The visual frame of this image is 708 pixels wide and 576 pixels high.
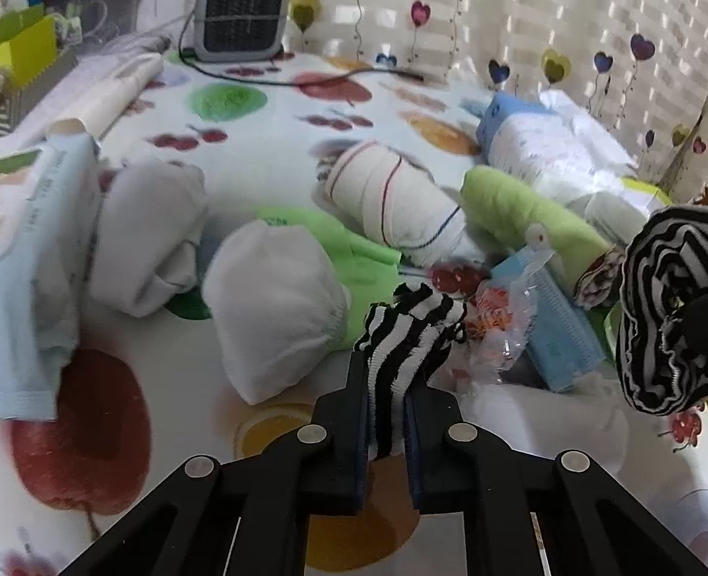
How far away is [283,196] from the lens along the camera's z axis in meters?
0.233

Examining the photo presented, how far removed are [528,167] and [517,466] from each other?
0.228 m

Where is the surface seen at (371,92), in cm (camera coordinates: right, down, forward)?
(1.8, -22.7, 38.1)

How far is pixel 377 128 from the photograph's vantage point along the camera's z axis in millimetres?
319

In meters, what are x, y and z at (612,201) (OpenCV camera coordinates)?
(0.185, -0.060, 0.208)

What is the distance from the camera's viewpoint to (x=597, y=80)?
528 mm

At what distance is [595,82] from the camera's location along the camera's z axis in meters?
0.533

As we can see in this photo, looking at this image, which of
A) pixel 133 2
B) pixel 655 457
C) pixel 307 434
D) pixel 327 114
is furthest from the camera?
pixel 133 2

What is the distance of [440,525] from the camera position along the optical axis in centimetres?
12.6

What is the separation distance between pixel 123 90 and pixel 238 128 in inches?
5.36

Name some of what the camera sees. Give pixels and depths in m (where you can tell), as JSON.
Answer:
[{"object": "tissue pack", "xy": [548, 144], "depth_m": 0.232}, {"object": "bunched striped sock", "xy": [672, 280], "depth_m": 0.093}, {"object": "fruit-print table", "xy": [87, 457]}, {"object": "lined white roll", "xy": [394, 197], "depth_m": 0.187}, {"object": "green roll", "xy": [524, 215], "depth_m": 0.184}, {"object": "wipes pack", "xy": [10, 221]}]

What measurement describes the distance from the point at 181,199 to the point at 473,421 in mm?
166

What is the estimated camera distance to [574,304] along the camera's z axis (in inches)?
6.64

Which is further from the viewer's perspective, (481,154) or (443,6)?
(443,6)

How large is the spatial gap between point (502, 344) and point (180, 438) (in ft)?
0.460

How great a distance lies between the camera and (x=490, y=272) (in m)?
0.224

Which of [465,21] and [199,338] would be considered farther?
[465,21]

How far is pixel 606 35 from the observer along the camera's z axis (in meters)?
0.453
